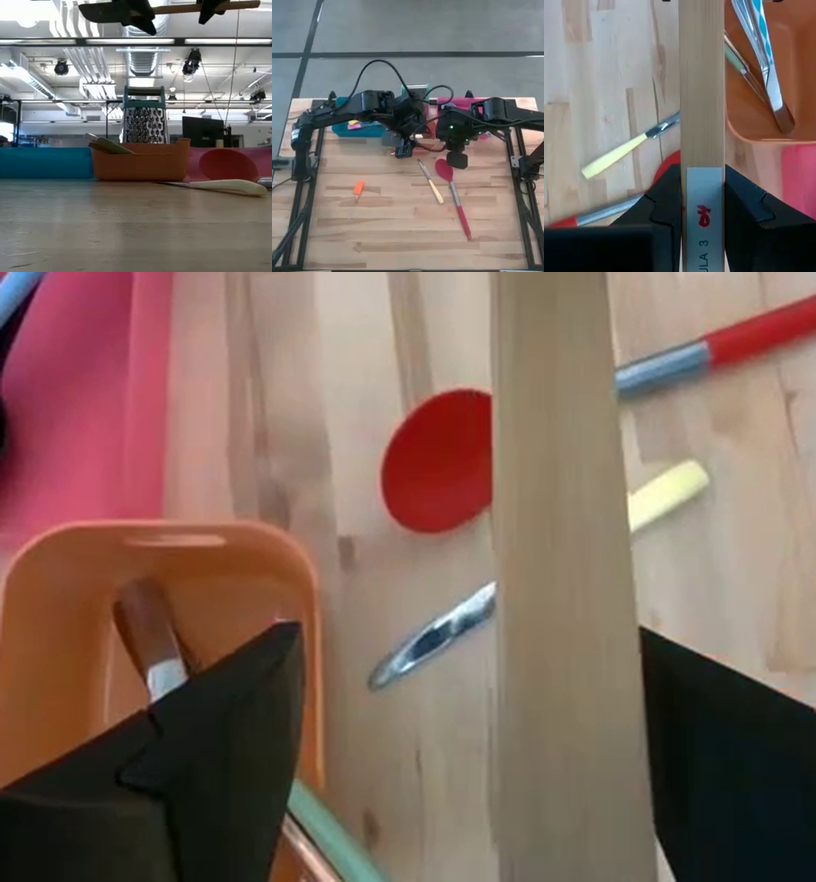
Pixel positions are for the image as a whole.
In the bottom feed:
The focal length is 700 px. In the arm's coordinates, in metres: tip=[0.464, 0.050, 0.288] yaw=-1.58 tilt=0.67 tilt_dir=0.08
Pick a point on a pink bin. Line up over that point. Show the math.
Pink bin: at (100, 374)
Where the gripper would land: (454, 727)
Gap right in the picture ≈ -0.205 m
Gap up in the picture ≈ 0.201 m
Picture right, in the arm's axes = (cos(yaw), sin(yaw)) = (cos(-1.58), sin(-1.58)) = (-0.009, -1.000)
Picture up, in the arm's axes = (-sin(yaw), cos(yaw)) = (1.000, -0.009)
Move = gap right × picture right + gap up × picture up = -0.205 × (-0.009, -1.000) + 0.201 × (1.000, -0.009) = (0.203, 0.203) m
New position = tip + move = (0.464, 0.050) + (0.203, 0.203) = (0.667, 0.253) m
Distance to move = √(0.203² + 0.203²) = 0.287 m
Lined up before the move (within 0.02 m)? 0.287 ≥ 0.02, so no
